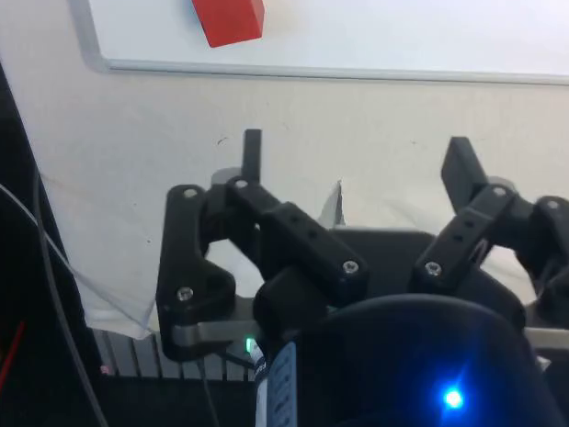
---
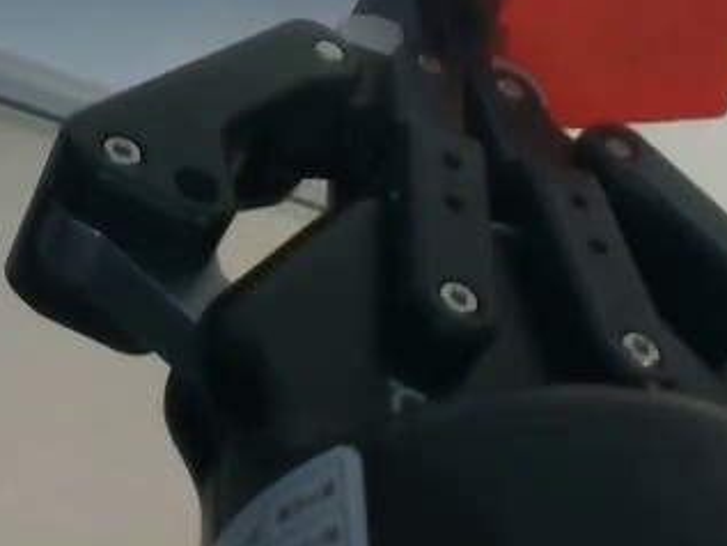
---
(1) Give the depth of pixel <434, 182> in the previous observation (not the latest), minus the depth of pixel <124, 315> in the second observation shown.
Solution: 53.8 cm
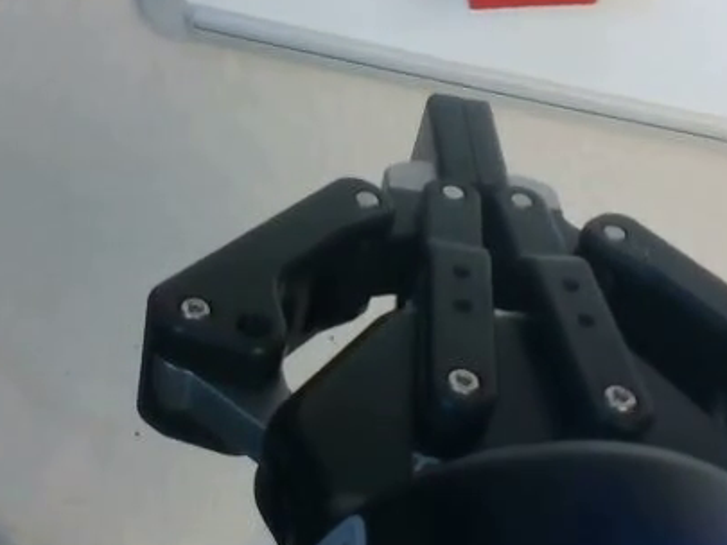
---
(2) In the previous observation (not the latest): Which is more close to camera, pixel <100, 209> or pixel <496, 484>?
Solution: pixel <496, 484>
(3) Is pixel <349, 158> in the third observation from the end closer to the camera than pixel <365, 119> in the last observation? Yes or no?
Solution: no
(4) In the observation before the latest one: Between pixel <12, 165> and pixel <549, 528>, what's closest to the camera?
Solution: pixel <549, 528>
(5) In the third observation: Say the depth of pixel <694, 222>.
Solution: roughly 55.2 cm
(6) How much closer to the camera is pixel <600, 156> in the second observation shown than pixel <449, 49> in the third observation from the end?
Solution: 37.2 cm
